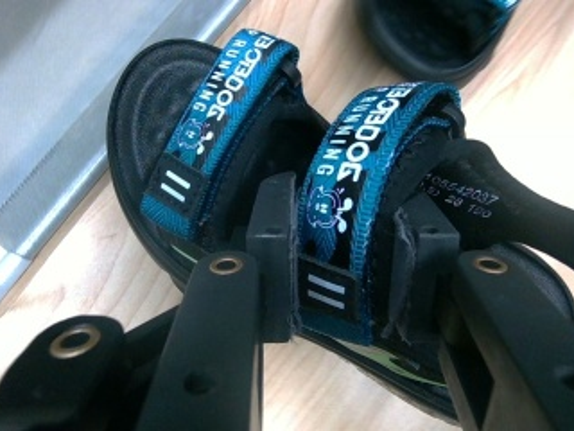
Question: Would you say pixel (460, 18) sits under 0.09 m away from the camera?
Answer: no

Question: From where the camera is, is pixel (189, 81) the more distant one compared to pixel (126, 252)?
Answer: no

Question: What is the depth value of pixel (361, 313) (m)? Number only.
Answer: 0.087

